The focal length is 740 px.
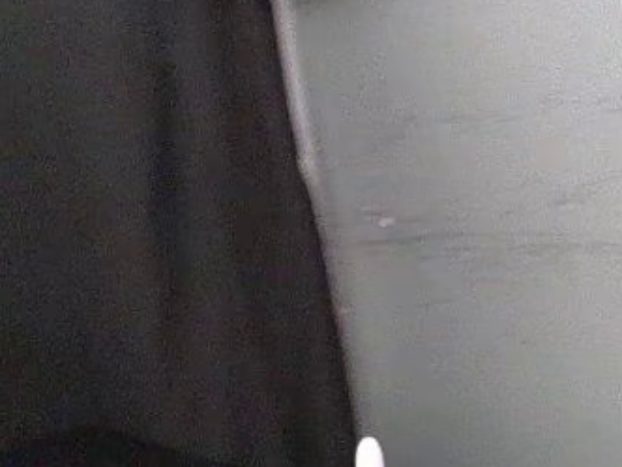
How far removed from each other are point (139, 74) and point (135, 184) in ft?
0.419

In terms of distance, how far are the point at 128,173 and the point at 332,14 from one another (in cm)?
30.4

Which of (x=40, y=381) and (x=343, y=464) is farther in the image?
(x=343, y=464)

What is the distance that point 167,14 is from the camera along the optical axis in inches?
34.40

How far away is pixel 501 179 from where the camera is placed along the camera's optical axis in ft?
2.535

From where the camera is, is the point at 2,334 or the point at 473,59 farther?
the point at 2,334

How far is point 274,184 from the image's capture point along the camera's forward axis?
912 mm

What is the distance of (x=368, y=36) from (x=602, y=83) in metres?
0.277

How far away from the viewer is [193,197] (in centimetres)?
89.9

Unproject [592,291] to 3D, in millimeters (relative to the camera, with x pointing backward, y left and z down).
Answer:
(-730, -282, 58)

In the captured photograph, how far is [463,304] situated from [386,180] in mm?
170

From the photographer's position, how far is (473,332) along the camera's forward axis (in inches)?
32.77

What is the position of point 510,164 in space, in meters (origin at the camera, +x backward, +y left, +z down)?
(-0.763, -0.207, -0.071)

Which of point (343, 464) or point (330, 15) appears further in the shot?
point (343, 464)

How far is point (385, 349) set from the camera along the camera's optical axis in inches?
36.45

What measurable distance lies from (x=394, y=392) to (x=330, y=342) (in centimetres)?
10.4

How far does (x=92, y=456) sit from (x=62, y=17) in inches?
18.70

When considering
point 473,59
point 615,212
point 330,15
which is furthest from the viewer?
point 330,15

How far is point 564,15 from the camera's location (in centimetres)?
69.7

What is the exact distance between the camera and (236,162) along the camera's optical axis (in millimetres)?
908

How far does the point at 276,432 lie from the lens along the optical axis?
3.116 ft

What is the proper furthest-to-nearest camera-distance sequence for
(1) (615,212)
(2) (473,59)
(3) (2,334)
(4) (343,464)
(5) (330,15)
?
(4) (343,464), (5) (330,15), (3) (2,334), (2) (473,59), (1) (615,212)

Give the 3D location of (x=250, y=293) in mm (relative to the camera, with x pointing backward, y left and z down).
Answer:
(-929, 76, 76)
